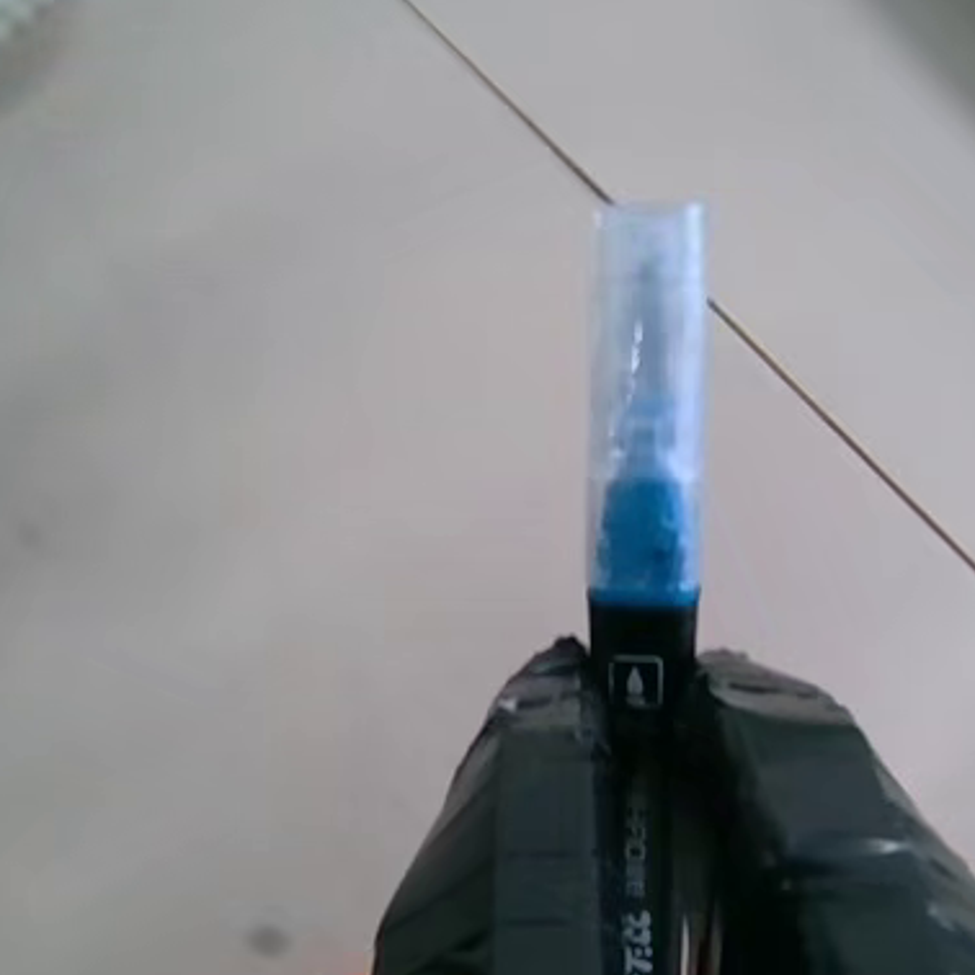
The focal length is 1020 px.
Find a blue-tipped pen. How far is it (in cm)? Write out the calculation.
Position in the image: (643, 419)
Opposite edges: (643, 608), (652, 205)
Span in the image = sqrt((652 - 643)^2 + (608 - 205)^2) = 403 px
Physical span ≈ 3.7 cm
Depth = focal length * physical span / span in the image = 1020 * 3.7 / 403 = 9.4 cm
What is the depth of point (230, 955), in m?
0.196
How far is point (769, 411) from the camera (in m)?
0.220
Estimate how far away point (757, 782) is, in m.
0.069
